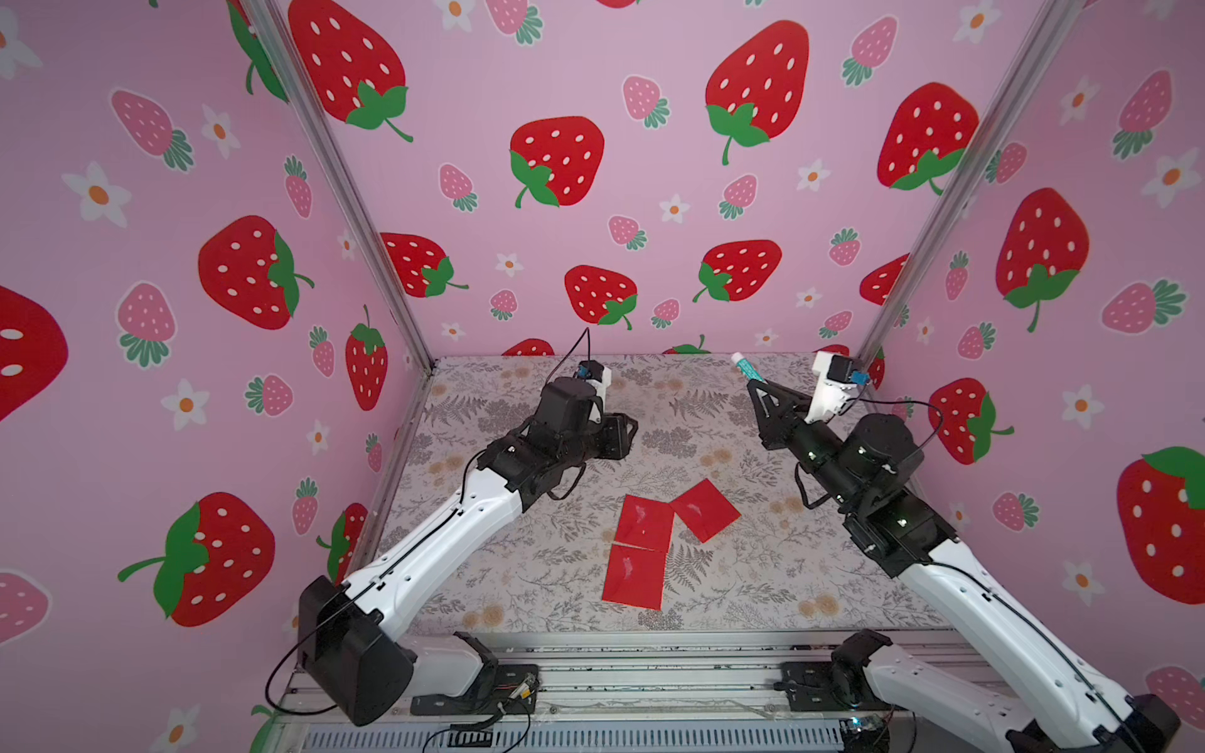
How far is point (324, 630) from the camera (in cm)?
44.0
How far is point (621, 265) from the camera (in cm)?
106.3
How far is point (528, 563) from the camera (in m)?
0.893
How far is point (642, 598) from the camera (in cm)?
85.1
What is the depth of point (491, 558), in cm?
90.2
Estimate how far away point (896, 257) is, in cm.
104.6
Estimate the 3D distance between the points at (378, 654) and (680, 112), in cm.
91.7
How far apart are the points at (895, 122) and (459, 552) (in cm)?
100.4
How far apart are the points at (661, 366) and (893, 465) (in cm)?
79.1
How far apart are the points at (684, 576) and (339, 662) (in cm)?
61.3
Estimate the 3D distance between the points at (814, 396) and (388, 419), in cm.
101.4
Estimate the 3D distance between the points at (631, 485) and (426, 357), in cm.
66.9
